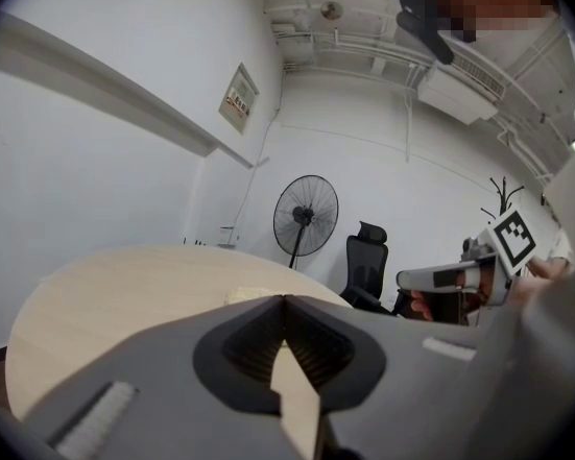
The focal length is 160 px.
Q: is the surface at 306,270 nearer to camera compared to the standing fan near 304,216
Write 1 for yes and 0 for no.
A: 0
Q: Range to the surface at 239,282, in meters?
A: It's about 0.554 meters away.
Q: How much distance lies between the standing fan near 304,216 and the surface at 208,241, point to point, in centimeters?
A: 97.2 centimeters or so.
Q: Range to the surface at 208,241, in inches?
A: Somewhere near 57.0 inches.
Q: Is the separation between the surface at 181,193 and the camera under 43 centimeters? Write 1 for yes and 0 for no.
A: 0
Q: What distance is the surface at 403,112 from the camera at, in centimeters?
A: Depth: 142.6 centimeters.
